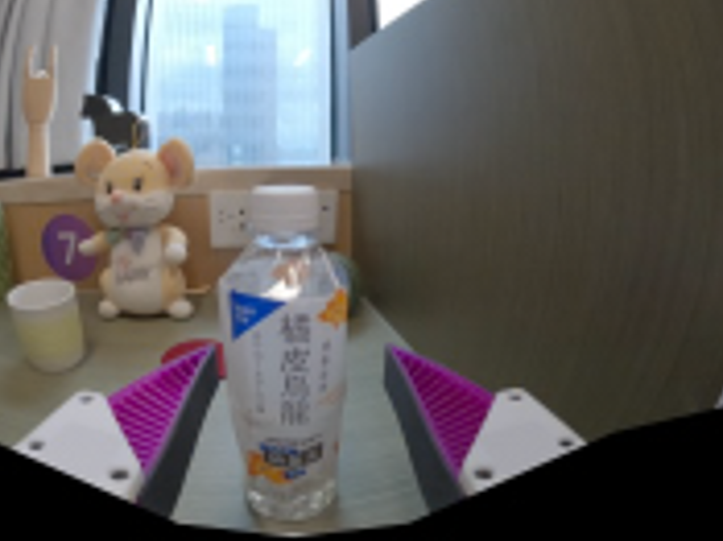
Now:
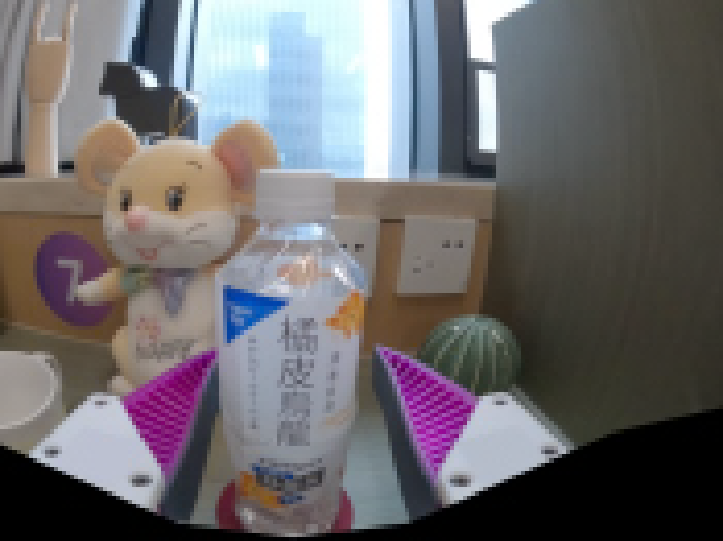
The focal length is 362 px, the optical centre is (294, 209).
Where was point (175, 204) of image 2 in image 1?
[137, 187]
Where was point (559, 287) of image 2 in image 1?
[383, 230]
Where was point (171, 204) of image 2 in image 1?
[135, 187]
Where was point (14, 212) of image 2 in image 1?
[25, 203]
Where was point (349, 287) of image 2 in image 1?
moved
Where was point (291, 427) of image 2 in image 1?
moved
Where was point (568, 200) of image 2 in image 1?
[382, 173]
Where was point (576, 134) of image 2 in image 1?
[384, 130]
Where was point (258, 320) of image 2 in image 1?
moved
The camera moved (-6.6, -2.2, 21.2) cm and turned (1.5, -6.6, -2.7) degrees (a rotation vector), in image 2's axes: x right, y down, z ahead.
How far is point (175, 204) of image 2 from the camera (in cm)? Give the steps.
Same point in image 1: (137, 187)
Lens distortion: too large to triangulate
Estimated depth ≈ 26.8 cm
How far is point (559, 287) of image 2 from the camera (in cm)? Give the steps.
Same point in image 1: (383, 230)
Lens distortion: too large to triangulate
Estimated depth ≈ 25.5 cm
